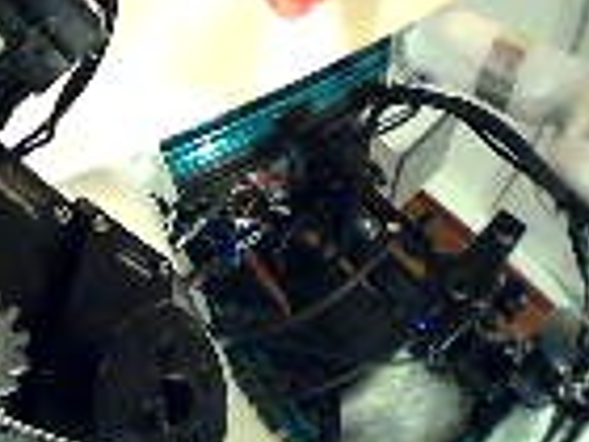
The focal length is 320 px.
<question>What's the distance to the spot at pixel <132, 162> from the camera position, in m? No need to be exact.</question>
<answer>0.24m</answer>
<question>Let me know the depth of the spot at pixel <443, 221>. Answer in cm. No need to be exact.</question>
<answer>158cm</answer>
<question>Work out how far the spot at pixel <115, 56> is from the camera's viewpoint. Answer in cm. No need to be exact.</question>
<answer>15cm</answer>
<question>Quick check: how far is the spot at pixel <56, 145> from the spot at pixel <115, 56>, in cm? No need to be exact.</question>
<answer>7cm</answer>
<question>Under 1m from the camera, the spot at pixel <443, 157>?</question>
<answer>no</answer>
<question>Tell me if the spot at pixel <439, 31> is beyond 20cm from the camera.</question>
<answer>yes</answer>
